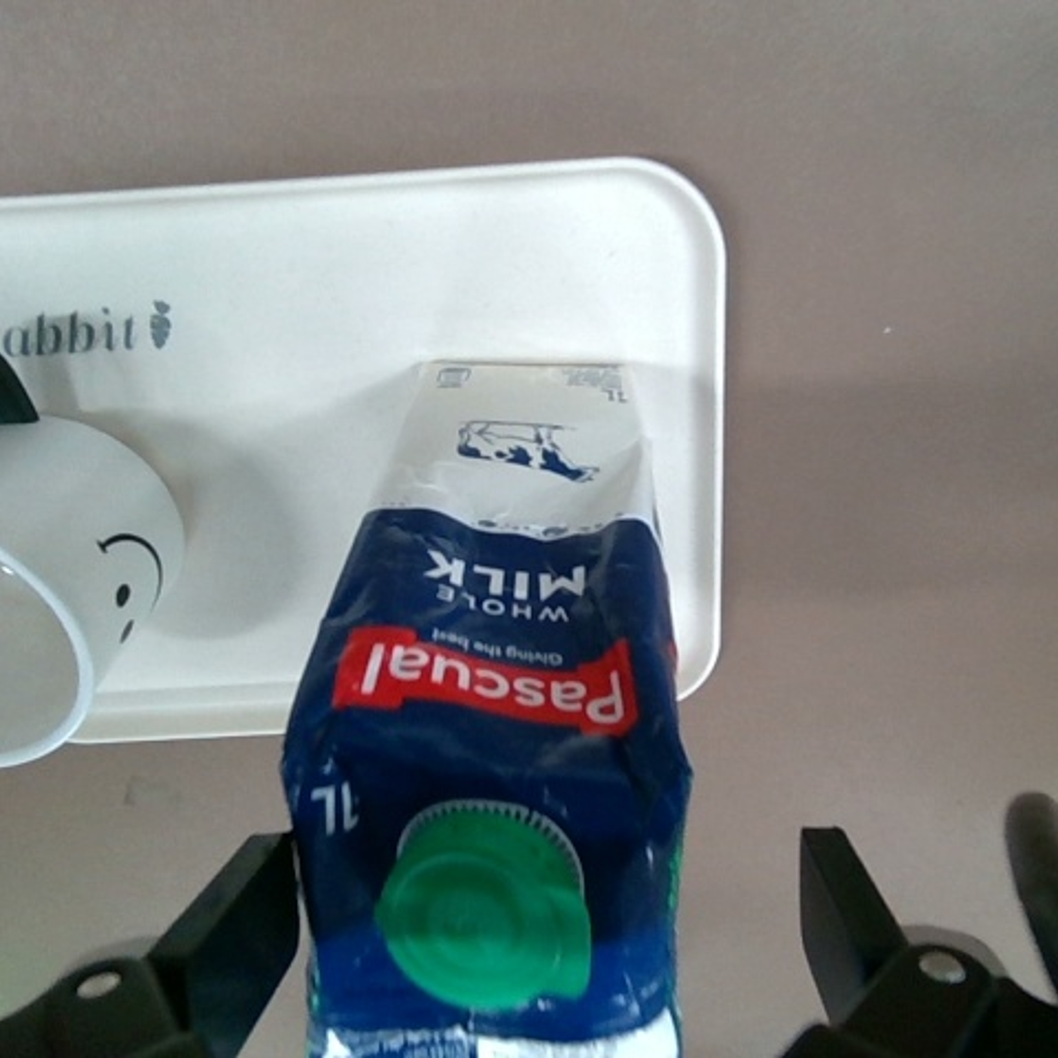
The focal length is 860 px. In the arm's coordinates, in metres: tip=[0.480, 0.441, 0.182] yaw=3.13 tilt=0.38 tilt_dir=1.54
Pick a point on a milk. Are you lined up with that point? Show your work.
Milk: pixel (488, 752)
Going straight down, the gripper lands at: (548, 842)
Gap right in the picture: about -0.007 m
Gap up in the picture: about 0.038 m
Picture right, in the arm's axes = (cos(yaw), sin(yaw)) = (cos(3.13), sin(3.13)) = (-1.000, 0.012)
Picture up, in the arm's axes = (-sin(yaw), cos(yaw)) = (-0.012, -1.000)
Move = gap right * picture right + gap up * picture up = -0.007 * (-1.000, 0.012) + 0.038 * (-0.012, -1.000) = (0.007, -0.038) m
Goal = tip + move = (0.480, 0.441) + (0.007, -0.038) = (0.487, 0.403) m
Distance to move = sqrt(0.007^2 + (-0.038)^2) = 0.039 m
Lined up (within 0.02 m)? 0.039 >= 0.02, so no
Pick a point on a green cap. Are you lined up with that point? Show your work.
Green cap: pixel (481, 931)
Going straight down, the gripper lands at: (548, 842)
Gap right in the picture: about -0.007 m
Gap up in the picture: about 0.020 m (measured in the arm's xy plane; from this camera angle, the point appears below the landing spot)
Picture right, in the arm's axes = (cos(yaw), sin(yaw)) = (cos(3.13), sin(3.13)) = (-1.000, 0.012)
Picture up, in the arm's axes = (-sin(yaw), cos(yaw)) = (-0.012, -1.000)
Move = gap right * picture right + gap up * picture up = -0.007 * (-1.000, 0.012) + 0.020 * (-0.012, -1.000) = (0.007, -0.020) m
Goal = tip + move = (0.480, 0.441) + (0.007, -0.020) = (0.487, 0.421) m
Distance to move = sqrt(0.007^2 + (-0.020)^2) = 0.021 m
Lined up (within 0.02 m)? 0.021 >= 0.02, so no
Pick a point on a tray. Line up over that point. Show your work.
Tray: pixel (336, 289)
Going straight down, the gripper lands at: (548, 842)
Gap right in the picture: about -0.080 m
Gap up in the picture: about 0.066 m
Picture right, in the arm's axes = (cos(yaw), sin(yaw)) = (cos(3.13), sin(3.13)) = (-1.000, 0.012)
Picture up, in the arm's axes = (-sin(yaw), cos(yaw)) = (-0.012, -1.000)
Move = gap right * picture right + gap up * picture up = -0.080 * (-1.000, 0.012) + 0.066 * (-0.012, -1.000) = (0.079, -0.067) m
Goal = tip + move = (0.480, 0.441) + (0.079, -0.067) = (0.559, 0.374) m
Distance to move = sqrt(0.079^2 + (-0.067)^2) = 0.104 m
Lined up before the move (within 0.02 m)? 0.104 >= 0.02, so no
